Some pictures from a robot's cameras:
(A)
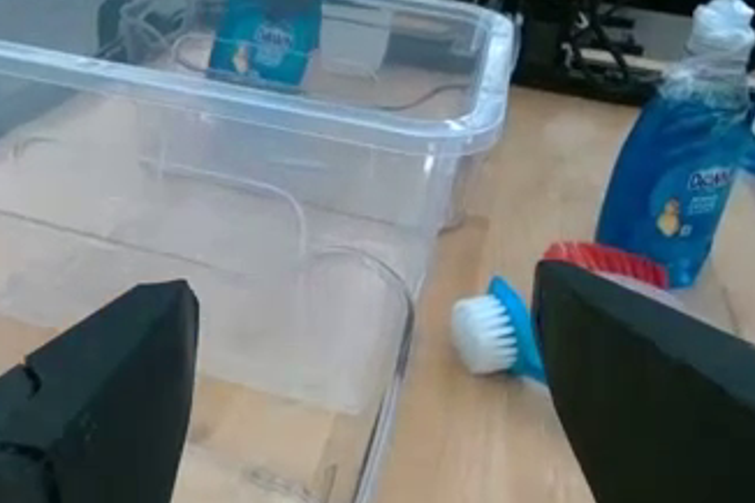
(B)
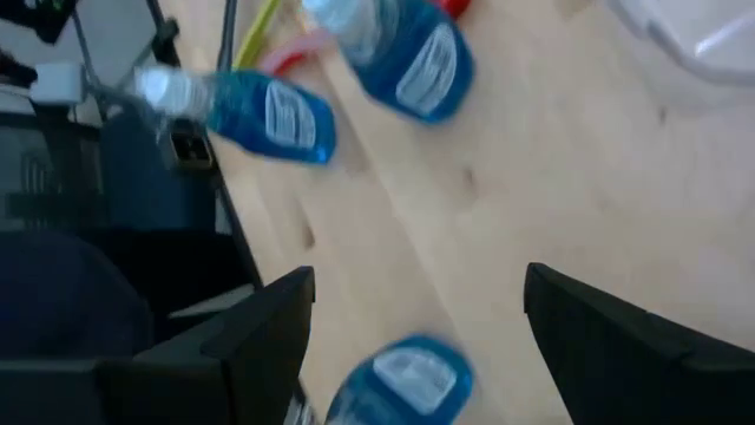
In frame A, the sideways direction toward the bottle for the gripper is right.
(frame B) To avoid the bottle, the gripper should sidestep right.
